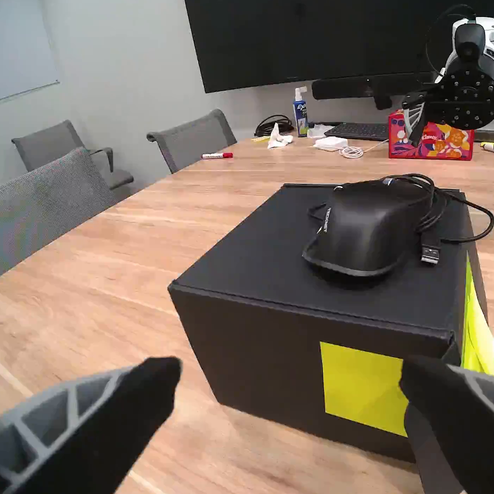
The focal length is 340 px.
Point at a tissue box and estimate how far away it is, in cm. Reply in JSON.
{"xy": [444, 141], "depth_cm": 88.2}
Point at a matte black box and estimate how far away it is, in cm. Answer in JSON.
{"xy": [256, 310], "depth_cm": 23.5}
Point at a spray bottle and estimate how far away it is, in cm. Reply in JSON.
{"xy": [300, 111], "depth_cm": 132.3}
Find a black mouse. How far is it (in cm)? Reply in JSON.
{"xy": [372, 218], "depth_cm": 23.1}
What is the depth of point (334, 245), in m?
0.241
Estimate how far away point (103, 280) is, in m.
0.603
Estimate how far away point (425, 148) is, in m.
0.913
